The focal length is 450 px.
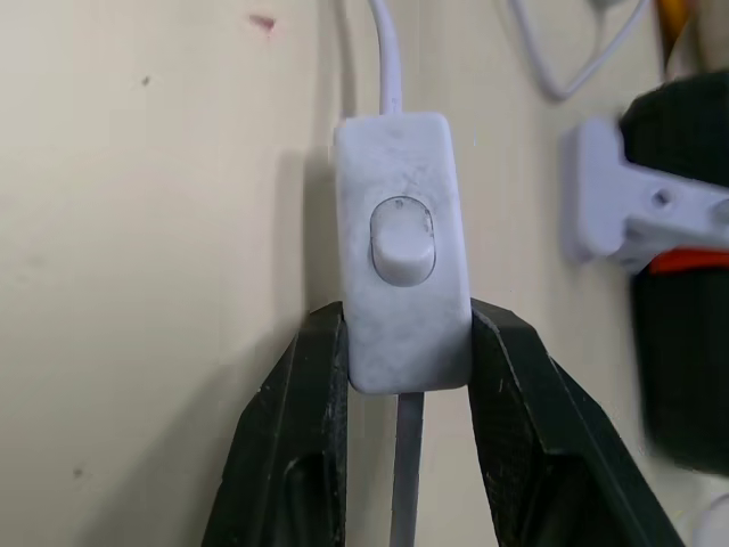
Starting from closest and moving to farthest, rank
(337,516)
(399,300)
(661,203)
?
(337,516) → (399,300) → (661,203)

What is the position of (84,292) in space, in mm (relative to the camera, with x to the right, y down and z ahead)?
(-47, 3, 76)

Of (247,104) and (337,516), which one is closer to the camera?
(337,516)

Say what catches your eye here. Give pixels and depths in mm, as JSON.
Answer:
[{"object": "switch", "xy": [401, 294], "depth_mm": 84}]

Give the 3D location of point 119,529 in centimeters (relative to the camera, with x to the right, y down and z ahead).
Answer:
(-4.0, 4.3, 7.4)

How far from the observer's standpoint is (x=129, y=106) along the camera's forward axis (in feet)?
0.277

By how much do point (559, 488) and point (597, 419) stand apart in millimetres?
11

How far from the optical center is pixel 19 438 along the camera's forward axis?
6.8 centimetres

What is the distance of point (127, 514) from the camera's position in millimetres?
75

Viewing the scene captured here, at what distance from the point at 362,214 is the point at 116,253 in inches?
1.79

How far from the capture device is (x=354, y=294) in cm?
8.5

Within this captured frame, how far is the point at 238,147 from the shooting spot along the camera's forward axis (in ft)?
0.324

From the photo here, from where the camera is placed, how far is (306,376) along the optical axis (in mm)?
69

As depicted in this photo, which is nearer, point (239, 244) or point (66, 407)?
point (66, 407)

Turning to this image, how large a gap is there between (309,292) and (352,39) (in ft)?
0.240

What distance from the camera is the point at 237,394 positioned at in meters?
0.090

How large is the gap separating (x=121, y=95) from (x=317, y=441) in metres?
0.072

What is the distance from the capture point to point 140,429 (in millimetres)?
78
